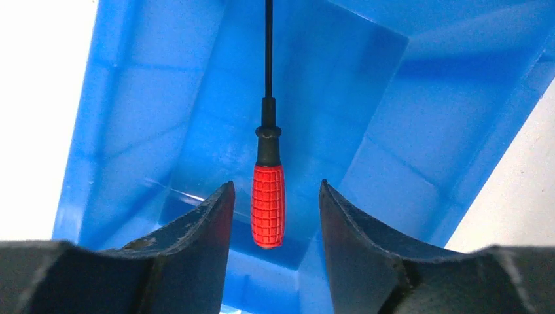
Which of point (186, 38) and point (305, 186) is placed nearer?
point (186, 38)

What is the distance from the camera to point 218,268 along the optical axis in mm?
106

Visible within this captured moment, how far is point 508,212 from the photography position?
0.23 meters

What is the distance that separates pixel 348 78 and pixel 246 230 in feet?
0.48

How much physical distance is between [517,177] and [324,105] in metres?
0.17

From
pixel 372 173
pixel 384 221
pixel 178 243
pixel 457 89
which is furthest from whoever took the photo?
pixel 372 173

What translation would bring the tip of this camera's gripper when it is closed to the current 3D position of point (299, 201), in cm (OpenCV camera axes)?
(1.7, 1.9, 8.1)

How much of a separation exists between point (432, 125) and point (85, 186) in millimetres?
159

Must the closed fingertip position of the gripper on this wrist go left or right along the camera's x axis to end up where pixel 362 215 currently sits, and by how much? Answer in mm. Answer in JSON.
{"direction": "right", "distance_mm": 31}

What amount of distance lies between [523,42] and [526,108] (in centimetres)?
2.6

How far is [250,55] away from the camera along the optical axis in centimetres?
20.0

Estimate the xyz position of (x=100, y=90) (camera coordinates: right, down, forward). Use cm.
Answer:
(-6.4, -2.4, 10.0)

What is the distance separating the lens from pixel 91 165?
0.356ft

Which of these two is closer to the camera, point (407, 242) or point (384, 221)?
point (407, 242)

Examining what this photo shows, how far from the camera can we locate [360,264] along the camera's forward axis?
0.244ft

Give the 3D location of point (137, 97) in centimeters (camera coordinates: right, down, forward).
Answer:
(-6.3, -2.7, 12.4)

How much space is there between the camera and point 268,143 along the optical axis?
0.16 metres

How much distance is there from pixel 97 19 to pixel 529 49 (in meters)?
0.15

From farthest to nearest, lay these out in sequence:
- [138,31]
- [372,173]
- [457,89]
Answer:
[372,173] > [457,89] > [138,31]

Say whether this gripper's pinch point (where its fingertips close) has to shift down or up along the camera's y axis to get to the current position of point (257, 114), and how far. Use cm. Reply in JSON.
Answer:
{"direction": "up", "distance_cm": 4.9}

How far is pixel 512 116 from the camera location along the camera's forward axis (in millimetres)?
104

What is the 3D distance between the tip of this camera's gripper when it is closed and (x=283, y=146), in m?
0.07

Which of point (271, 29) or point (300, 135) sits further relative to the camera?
point (300, 135)

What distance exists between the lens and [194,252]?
7.5 cm

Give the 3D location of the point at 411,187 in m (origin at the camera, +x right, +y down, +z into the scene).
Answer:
(0.066, 0.015, 0.142)

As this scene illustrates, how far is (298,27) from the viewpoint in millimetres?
195

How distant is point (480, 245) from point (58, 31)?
14.53 inches
